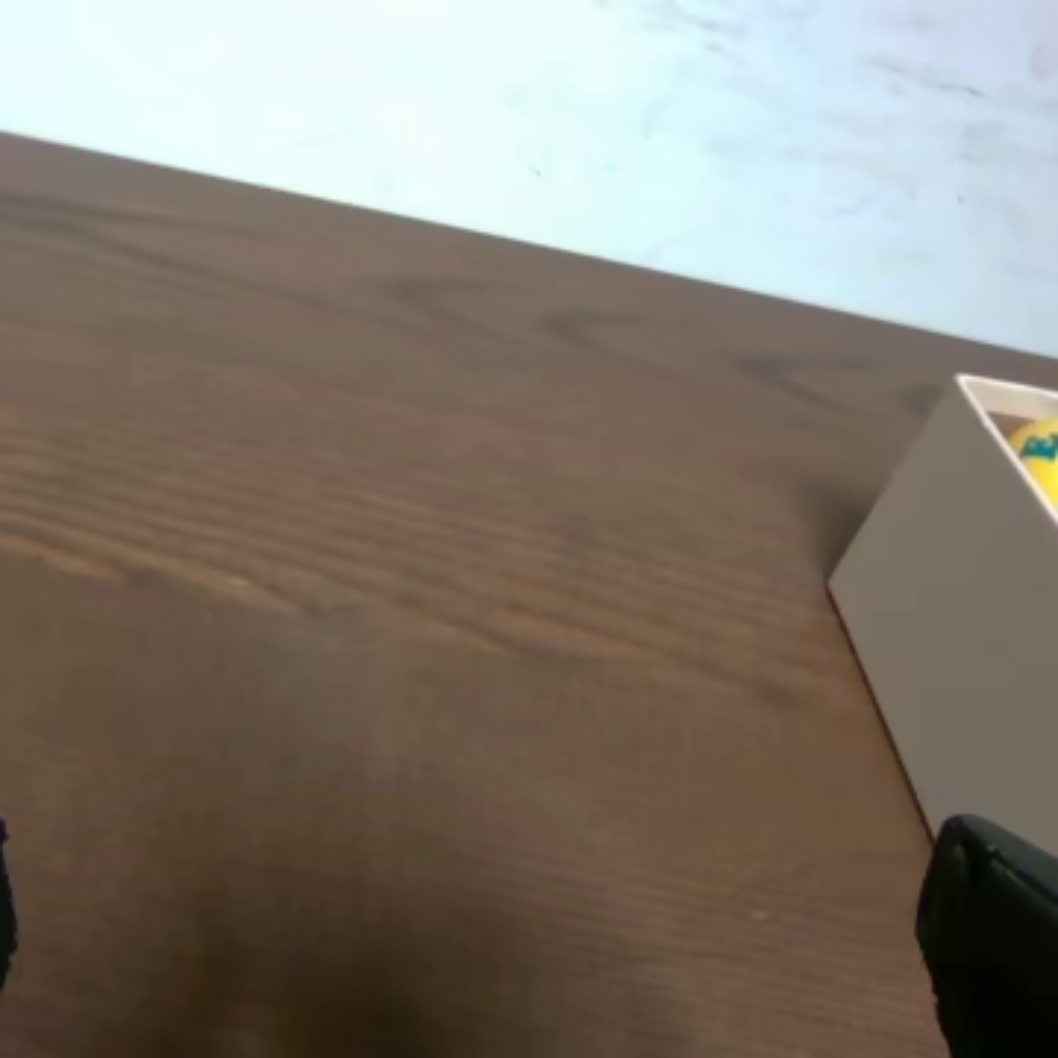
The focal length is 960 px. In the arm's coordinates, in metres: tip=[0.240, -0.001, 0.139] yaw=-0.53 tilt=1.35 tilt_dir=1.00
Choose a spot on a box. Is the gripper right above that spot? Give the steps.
Box: pixel (1056, 736)
Going straight down, the gripper lands: below the image
Offset right in the image ≈ 0.180 m
Offset up in the image ≈ 0.109 m
Image right, in the arm's axes = (cos(yaw), sin(yaw)) = (cos(-0.53), sin(-0.53)) = (0.863, -0.506)
Image up, in the arm's axes = (-sin(yaw), cos(yaw)) = (0.506, 0.863)
Move = offset right × image right + offset up × image up = 0.180 × (0.863, -0.506) + 0.109 × (0.506, 0.863) = (0.210, 0.003) m
Goal = tip + move = (0.240, -0.001) + (0.210, 0.003) = (0.450, 0.002) m
Distance to move = √(0.210² + 0.003²) = 0.210 m
Lined up (within 0.02 m)? 0.210 ≥ 0.02, so no
